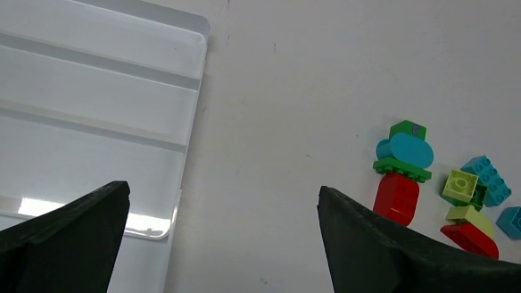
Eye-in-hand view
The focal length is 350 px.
Were the green lego located at (387, 165) dragged directly toward the gripper, would it drift left or right in this view?
left
Is more or less of the white tray located at (76, 79) found on the photo's left half than on its right half?
more
